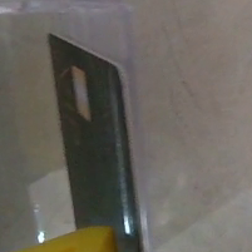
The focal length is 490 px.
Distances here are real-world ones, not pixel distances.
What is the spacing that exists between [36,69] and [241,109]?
0.207ft

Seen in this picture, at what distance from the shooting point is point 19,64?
14.8 centimetres

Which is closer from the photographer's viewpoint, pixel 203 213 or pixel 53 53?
pixel 53 53

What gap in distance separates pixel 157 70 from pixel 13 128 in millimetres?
46

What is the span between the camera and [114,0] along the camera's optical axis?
0.142 m

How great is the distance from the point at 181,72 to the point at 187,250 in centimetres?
6.1

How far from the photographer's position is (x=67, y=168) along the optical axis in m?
0.148

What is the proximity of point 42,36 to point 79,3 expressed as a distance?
1.5 centimetres

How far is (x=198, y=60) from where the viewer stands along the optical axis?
0.148 m

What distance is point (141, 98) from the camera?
15.2 cm

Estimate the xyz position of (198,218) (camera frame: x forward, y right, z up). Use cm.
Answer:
(16.6, 2.4, -3.0)

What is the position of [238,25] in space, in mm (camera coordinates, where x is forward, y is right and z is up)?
(144, 34, 30)

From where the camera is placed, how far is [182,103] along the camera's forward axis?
15.2 cm

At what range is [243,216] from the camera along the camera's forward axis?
165 millimetres

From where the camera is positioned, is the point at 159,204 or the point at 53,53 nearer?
the point at 53,53

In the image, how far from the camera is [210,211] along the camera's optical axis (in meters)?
0.165

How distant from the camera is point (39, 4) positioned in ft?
0.466

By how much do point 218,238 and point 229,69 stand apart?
5.8 cm

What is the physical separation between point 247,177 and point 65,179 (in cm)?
5.8

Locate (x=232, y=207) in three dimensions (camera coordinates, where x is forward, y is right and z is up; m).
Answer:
(0.164, 0.035, -0.027)
